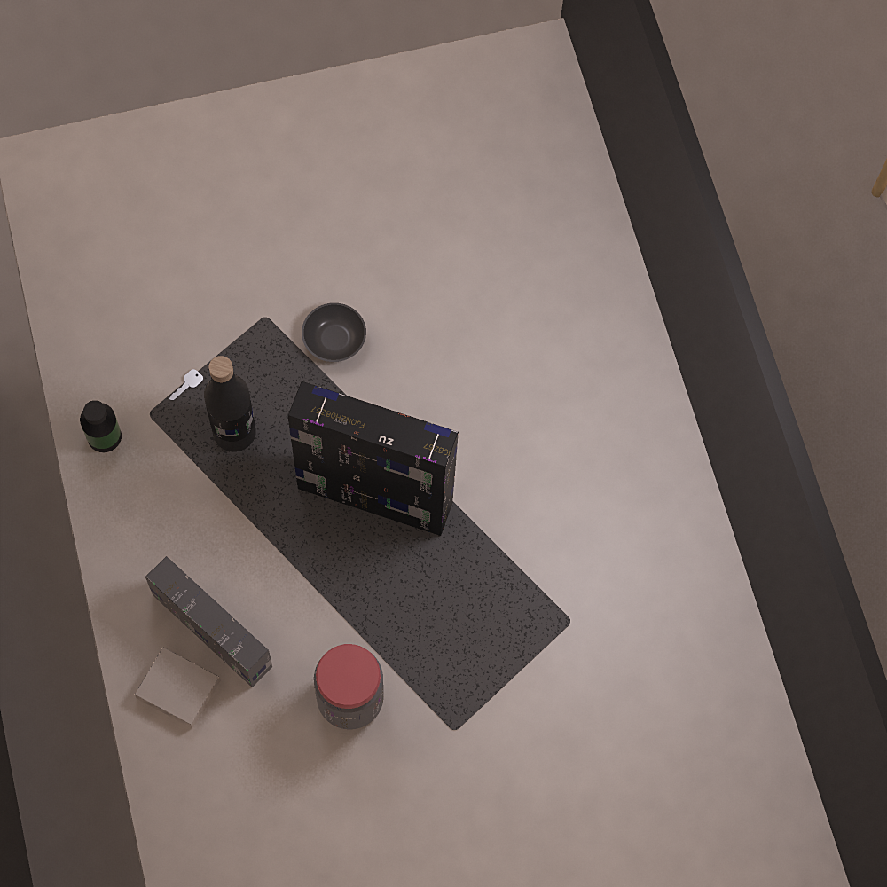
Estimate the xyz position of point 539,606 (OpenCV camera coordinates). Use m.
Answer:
(0.130, 0.220, 2.655)

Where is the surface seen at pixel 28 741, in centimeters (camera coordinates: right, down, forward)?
(-69.1, 49.6, 327.6)

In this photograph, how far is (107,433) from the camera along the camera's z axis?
2.665 m

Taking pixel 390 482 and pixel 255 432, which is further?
pixel 255 432

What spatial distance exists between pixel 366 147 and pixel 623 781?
1.001 meters

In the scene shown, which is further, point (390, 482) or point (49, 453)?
point (49, 453)

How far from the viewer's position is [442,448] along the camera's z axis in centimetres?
243.9

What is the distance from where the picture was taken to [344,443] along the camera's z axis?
247.3cm

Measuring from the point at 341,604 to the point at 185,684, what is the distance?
0.234 metres

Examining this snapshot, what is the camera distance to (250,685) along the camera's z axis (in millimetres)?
2601

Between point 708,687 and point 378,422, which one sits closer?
point 378,422

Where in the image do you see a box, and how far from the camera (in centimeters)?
(177, 687), 258.2 centimeters

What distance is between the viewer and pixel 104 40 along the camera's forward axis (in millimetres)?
3760

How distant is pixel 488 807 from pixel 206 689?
0.400 meters

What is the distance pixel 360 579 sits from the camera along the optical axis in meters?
2.663

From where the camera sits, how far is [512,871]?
2530 mm

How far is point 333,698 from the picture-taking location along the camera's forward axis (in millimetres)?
2480

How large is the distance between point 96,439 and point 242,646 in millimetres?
368
